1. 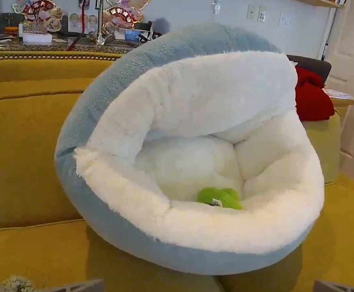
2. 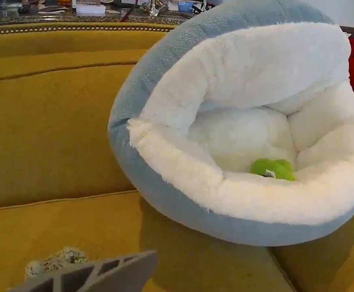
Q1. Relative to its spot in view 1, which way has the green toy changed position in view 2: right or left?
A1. Right

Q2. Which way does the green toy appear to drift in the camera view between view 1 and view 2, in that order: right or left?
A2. Right

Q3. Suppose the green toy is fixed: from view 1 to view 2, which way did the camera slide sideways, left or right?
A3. Left

